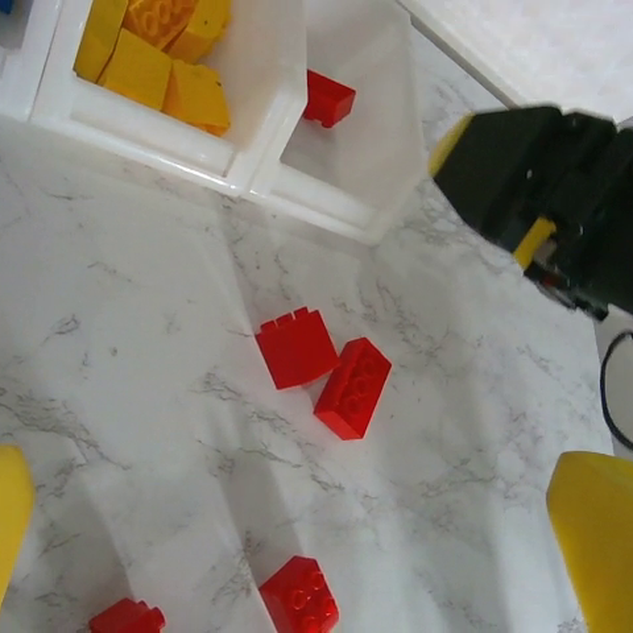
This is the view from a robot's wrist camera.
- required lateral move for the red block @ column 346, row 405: right
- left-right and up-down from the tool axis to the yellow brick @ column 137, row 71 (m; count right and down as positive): [-0.09, -0.05]
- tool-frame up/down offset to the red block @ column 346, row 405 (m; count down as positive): 0.15
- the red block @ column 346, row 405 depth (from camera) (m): 0.34
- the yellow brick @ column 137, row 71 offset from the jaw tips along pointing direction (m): 0.24
